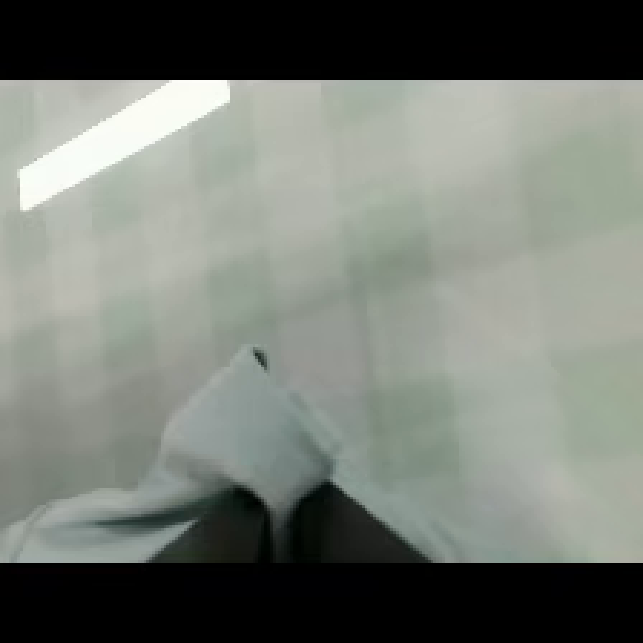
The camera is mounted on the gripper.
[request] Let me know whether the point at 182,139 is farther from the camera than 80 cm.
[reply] no
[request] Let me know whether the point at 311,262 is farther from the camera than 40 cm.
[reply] no
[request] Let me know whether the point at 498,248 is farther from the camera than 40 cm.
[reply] no
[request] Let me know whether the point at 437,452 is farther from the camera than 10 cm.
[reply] yes
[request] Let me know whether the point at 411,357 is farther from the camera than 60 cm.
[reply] no
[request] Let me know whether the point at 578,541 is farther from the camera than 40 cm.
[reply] no
